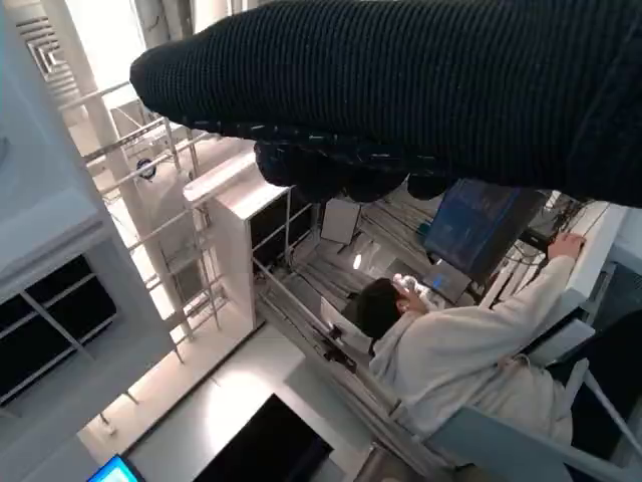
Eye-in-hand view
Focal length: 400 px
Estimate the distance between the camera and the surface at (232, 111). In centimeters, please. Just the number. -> 7.6
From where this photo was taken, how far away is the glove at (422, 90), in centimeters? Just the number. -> 5.9
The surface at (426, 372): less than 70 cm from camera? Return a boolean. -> false
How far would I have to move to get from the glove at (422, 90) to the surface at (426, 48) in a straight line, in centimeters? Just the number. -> 0.6
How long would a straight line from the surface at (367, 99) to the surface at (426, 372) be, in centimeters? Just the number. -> 113.1
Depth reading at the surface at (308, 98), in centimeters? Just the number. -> 6.8
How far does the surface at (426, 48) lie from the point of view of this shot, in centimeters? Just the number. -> 5.8
